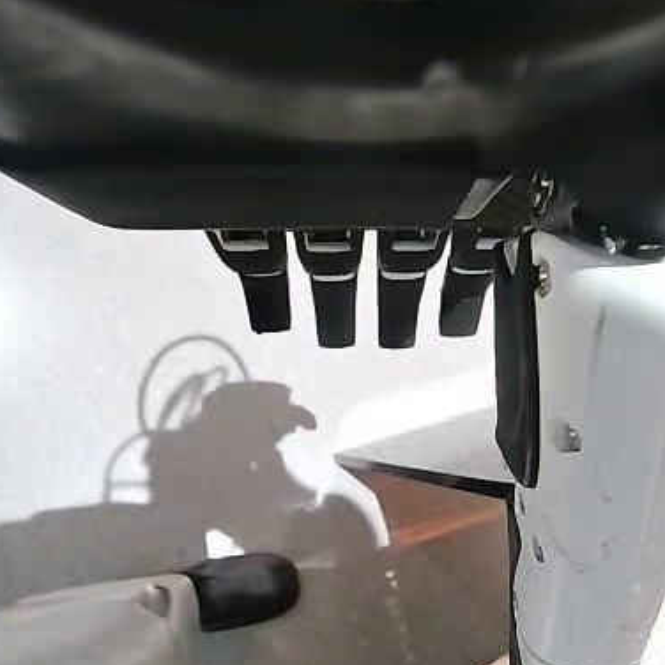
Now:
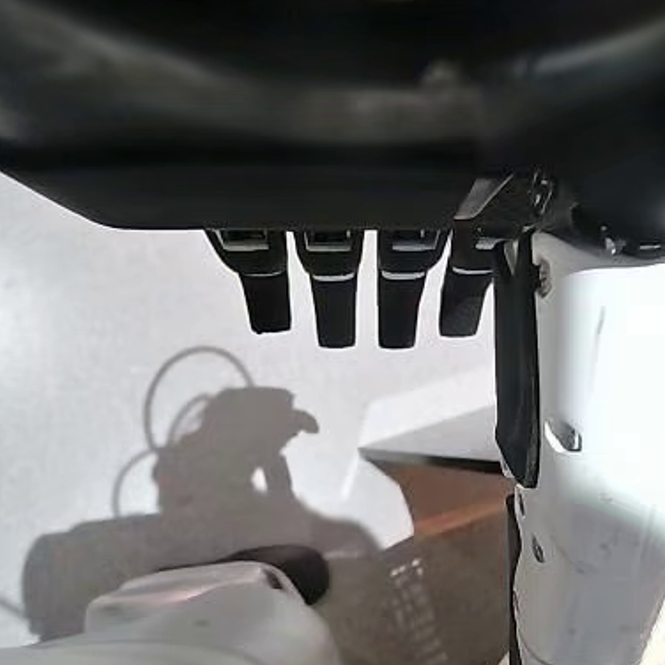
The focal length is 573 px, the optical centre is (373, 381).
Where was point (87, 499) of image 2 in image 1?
[48, 503]
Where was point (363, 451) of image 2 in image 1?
[338, 458]
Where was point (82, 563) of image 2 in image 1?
[41, 569]
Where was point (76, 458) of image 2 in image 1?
[39, 461]
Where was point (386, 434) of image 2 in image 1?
[362, 442]
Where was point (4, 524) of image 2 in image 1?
out of view
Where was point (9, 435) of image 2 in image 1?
out of view
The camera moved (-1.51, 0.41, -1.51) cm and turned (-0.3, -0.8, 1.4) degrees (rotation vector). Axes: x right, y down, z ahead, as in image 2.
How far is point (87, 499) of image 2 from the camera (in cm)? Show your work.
Match in image 1: (48, 503)
Lens distortion: small
Corrected for the turn = (48, 503) rotated by (0.3, 0.8, -1.4) degrees = (62, 507)
Shift in x = 62 - 87 = -25 px
Pixels from centre = 62 - 373 = -311 px
Depth = (focal length * move right - pixels from centre * move ahead) / shift = (573 * (-1.51) - (-311) * (-1.51)) / (-25) = (-865.23 - 469.61) / (-25) = -1334.84 / (-25) = 53.4 cm
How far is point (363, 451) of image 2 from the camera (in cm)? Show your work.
Match in image 1: (338, 458)
Lens distortion: small
Corrected for the turn = (338, 458) rotated by (0.3, 0.8, -1.4) degrees = (348, 456)
Shift in x = 348 - 363 = -15 px
Pixels from centre = 348 - 373 = -25 px
Depth = (focal length * move right - pixels from centre * move ahead) / shift = (573 * (-1.51) - (-25) * (-1.51)) / (-15) = (-865.23 - 37.75) / (-15) = -902.98 / (-15) = 60.2 cm
